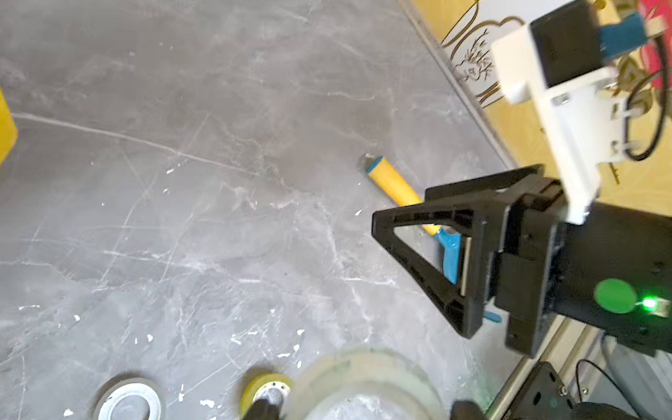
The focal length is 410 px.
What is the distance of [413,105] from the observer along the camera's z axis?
0.520 m

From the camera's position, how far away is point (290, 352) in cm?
37.5

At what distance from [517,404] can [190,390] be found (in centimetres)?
33.3

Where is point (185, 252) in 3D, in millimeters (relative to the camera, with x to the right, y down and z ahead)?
(-128, 33, 363)

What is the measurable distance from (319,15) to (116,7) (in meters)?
0.219

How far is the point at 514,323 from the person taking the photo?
0.598 ft

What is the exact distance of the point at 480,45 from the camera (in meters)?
0.591

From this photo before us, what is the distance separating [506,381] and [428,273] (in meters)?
0.314

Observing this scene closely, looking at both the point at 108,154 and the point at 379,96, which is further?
the point at 379,96

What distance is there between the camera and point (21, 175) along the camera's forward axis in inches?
13.06

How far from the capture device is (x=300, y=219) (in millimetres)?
415

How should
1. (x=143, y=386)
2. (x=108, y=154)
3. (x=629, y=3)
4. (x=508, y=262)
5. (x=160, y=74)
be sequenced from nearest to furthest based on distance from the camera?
(x=508, y=262) → (x=143, y=386) → (x=108, y=154) → (x=160, y=74) → (x=629, y=3)

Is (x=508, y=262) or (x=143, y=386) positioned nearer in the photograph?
(x=508, y=262)

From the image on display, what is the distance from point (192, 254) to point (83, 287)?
3.21 inches

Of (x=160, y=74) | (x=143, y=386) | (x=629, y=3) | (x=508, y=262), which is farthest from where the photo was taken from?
(x=629, y=3)

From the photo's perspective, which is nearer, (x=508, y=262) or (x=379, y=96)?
(x=508, y=262)

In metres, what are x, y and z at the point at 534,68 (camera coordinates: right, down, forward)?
(0.091, -0.061, 0.181)

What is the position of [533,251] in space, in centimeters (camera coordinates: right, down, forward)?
(8.3, 1.6, 17.0)

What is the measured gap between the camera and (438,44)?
2.086 ft

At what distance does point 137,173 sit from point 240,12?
0.207 metres

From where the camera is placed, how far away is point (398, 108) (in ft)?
1.668

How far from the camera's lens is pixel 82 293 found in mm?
327
